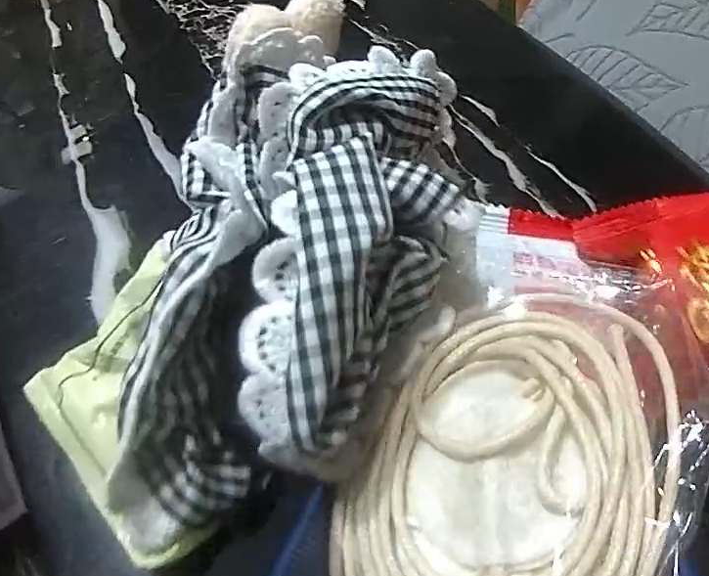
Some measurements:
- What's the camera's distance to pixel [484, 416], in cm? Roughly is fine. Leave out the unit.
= 11
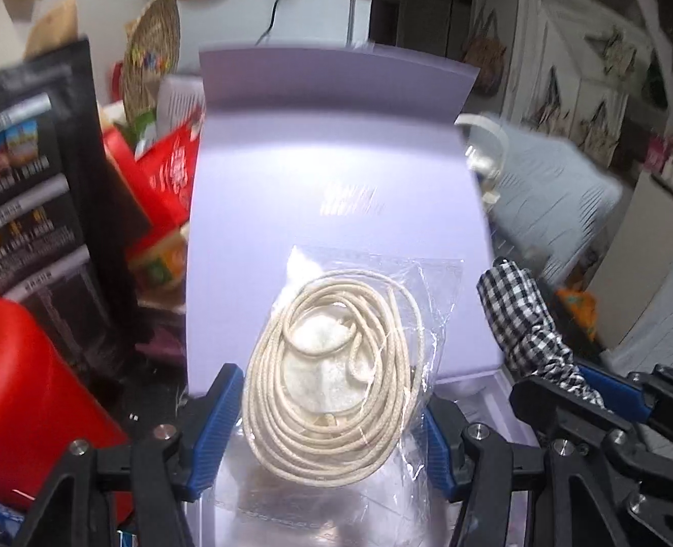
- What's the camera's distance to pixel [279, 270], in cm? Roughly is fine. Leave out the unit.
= 19
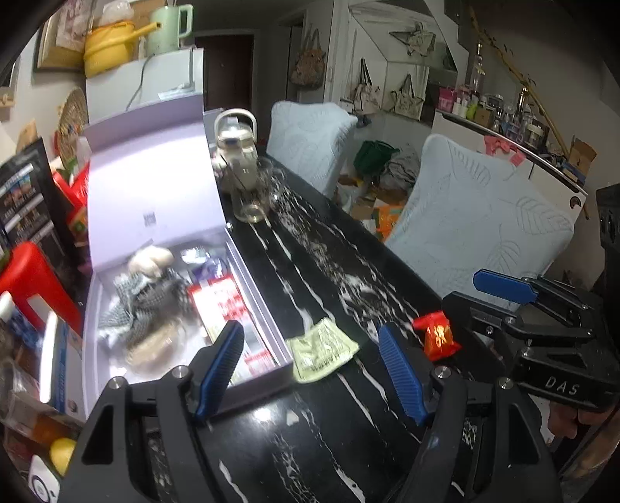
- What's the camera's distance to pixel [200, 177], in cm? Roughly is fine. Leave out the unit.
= 32
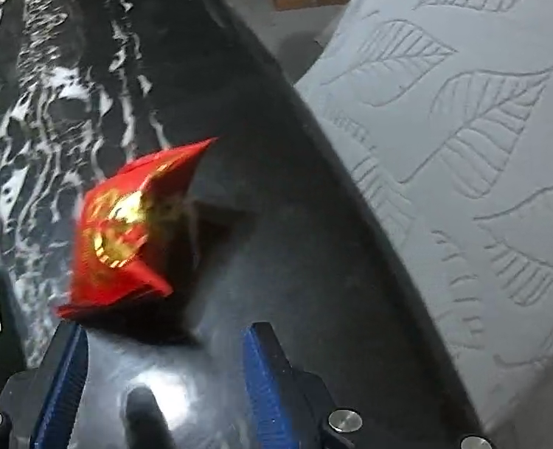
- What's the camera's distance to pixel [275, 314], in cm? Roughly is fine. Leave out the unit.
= 15
